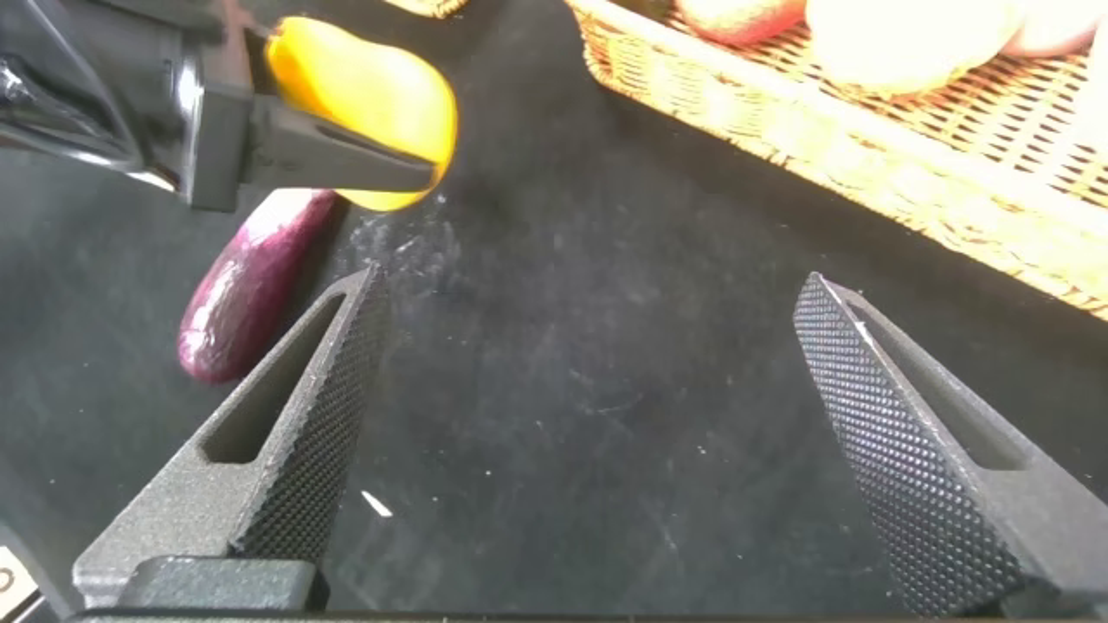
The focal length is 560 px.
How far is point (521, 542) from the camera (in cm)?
28.6
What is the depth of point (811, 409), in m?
0.257
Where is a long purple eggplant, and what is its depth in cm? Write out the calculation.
Position in the image: (232, 314)
Edge pixels: (215, 260), (287, 296)
Apparent size = √((287 - 215)² + (296 - 260)²) = 80 px
Physical size ≈ 4.5 cm
Distance = focal length · physical size / apparent size = 560 · 4.5 / 80 = 31.5 cm
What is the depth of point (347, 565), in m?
0.313
